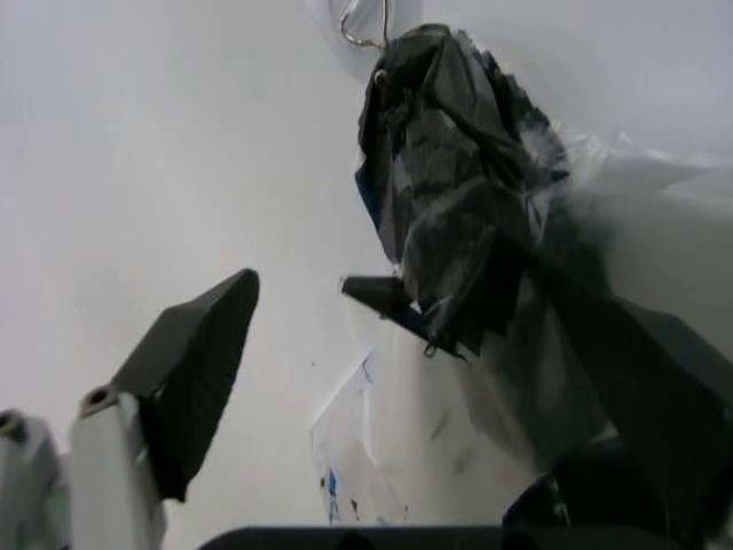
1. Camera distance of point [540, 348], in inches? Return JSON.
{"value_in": 4.9}
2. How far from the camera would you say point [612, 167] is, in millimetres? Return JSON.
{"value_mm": 120}
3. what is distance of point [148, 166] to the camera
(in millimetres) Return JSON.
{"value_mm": 245}
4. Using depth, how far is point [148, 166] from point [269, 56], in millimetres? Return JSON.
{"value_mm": 119}
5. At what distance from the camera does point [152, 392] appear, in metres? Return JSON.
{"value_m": 0.071}
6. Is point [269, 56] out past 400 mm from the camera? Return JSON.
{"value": false}
